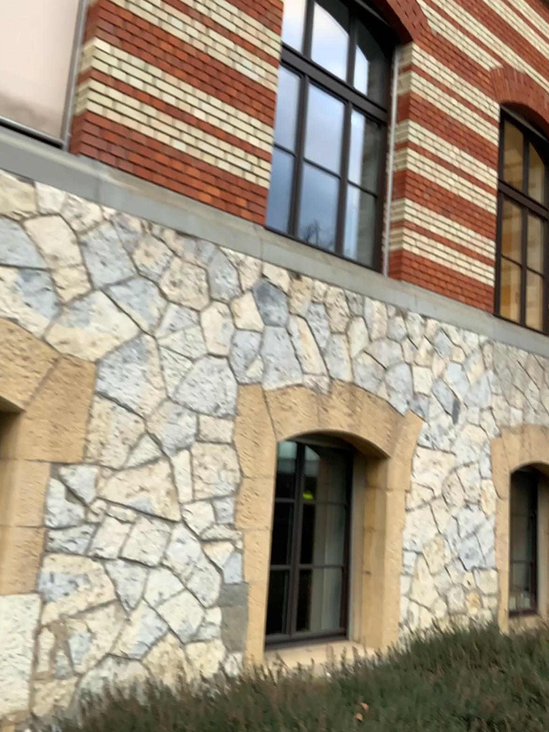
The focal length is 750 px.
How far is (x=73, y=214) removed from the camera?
434 centimetres

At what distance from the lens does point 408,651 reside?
14.6 feet

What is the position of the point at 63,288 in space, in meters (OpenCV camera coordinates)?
(-1.23, -0.45, 4.30)

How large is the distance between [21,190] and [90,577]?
2.23 m

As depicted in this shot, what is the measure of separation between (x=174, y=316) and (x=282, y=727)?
2.59 meters

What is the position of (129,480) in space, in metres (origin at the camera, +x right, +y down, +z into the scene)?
(-0.88, 0.69, 4.56)

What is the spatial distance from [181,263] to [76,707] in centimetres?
269

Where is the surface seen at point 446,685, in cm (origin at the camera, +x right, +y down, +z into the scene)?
(89, 165, 394)

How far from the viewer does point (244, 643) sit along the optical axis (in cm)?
498

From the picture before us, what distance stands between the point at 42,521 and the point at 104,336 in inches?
44.1

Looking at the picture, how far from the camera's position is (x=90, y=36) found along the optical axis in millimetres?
4689

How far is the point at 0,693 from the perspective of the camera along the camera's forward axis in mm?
3925

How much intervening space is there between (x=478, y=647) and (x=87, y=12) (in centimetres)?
467

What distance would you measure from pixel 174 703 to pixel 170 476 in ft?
5.43

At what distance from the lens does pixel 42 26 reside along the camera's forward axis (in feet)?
14.9

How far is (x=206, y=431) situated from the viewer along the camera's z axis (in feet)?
16.2

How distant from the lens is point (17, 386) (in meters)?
4.08

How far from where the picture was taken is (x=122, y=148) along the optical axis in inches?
187
